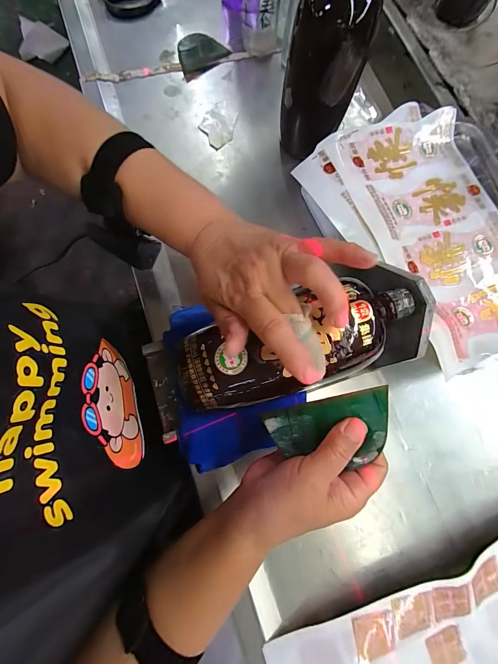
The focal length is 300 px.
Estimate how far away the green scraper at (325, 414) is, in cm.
23.6
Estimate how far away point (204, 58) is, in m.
0.459
